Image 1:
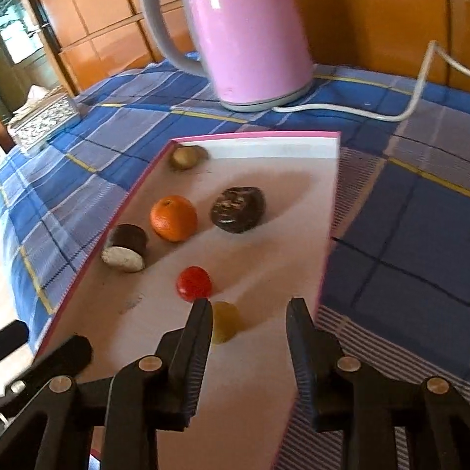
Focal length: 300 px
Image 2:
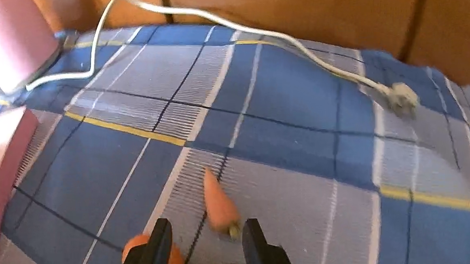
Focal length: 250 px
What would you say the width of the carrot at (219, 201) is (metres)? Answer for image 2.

about 0.020 m

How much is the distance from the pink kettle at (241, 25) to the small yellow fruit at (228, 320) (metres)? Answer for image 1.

about 0.313 m

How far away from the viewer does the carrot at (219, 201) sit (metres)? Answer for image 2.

about 0.174 m

